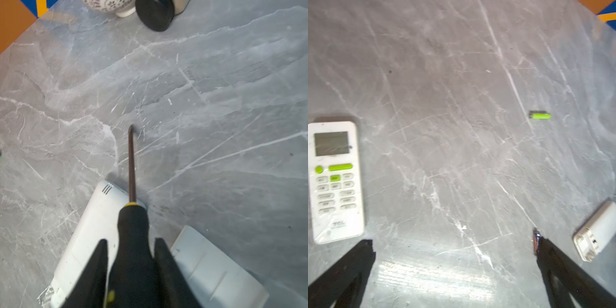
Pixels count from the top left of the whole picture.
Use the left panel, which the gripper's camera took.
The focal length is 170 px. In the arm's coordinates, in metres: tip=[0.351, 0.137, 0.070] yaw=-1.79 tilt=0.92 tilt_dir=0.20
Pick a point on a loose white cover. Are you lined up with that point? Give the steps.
Loose white cover: at (218, 268)
Spot straight below the gripper: (163, 236)
Error right in the picture ≈ 0.040 m
Error up in the picture ≈ -0.018 m
Picture right, in the arm's axes = (cos(yaw), sin(yaw)) = (cos(-1.79), sin(-1.79)) = (-0.217, -0.976)
Picture up, in the arm's axes = (-sin(yaw), cos(yaw)) = (0.976, -0.217)
Move = error right × picture right + error up × picture up = 0.040 × (-0.217, -0.976) + (-0.018) × (0.976, -0.217) = (-0.026, -0.035) m
Target = tip + move = (0.351, 0.137) + (-0.026, -0.035) = (0.325, 0.102) m
Length of the move = √((-0.026)² + (-0.035)²) = 0.044 m
Lined up (within 0.02 m)? 0.044 ≥ 0.02, so no
